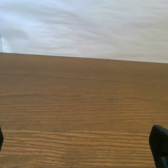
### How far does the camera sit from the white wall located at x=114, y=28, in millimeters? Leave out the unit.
585

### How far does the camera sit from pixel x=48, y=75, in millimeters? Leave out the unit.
489

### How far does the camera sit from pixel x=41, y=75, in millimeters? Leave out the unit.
484

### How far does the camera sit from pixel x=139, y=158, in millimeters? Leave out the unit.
279

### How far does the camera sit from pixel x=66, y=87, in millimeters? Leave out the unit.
443

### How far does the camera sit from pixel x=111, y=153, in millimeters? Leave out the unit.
281

